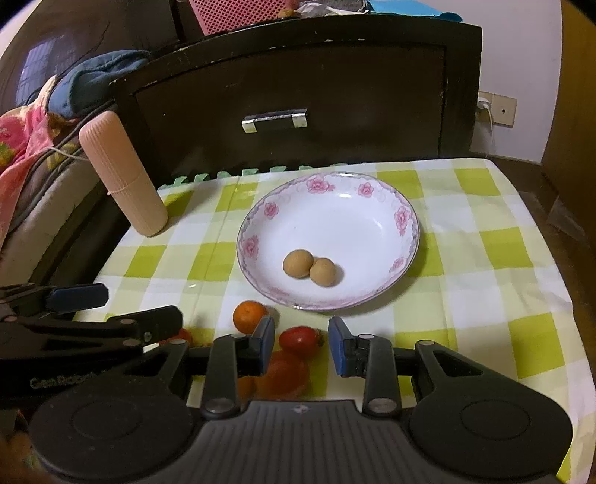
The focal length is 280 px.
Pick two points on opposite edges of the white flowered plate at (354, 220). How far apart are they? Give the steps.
Actual span: about 17.8 cm
Opposite edges: (237, 253), (418, 229)
Span in pixels = sqrt((418 - 237)^2 + (253 - 229)^2) = 183 px
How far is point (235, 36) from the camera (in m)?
0.256
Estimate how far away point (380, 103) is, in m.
0.304
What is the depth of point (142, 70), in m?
0.292
